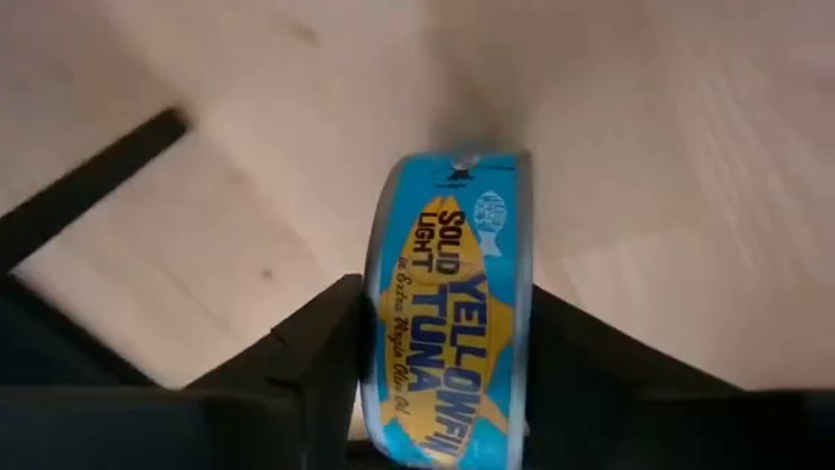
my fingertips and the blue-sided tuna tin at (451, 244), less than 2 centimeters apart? no
